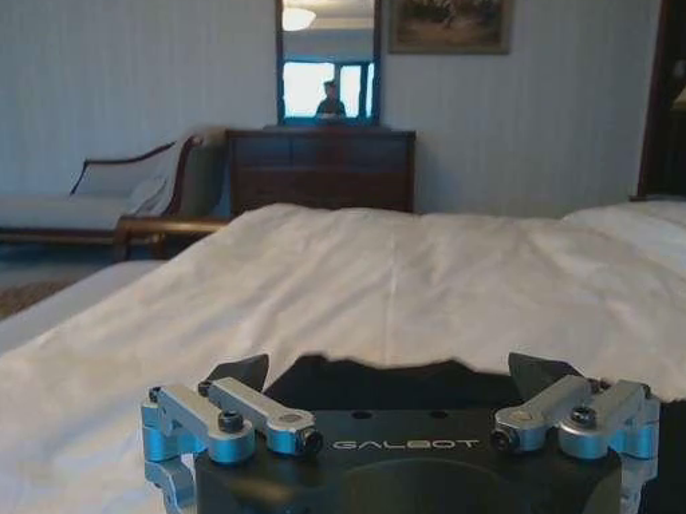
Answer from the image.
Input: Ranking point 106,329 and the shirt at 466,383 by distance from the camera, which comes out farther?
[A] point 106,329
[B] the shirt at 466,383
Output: [A]
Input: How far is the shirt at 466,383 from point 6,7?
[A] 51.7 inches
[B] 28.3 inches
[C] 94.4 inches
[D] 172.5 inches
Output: [D]
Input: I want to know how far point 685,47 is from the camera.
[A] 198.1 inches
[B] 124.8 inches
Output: [B]
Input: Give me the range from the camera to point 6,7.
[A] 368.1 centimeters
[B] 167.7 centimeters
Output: [A]
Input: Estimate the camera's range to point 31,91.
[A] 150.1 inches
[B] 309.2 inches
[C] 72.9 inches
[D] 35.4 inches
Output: [A]
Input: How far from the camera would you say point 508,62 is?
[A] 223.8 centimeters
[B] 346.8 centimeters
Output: [B]
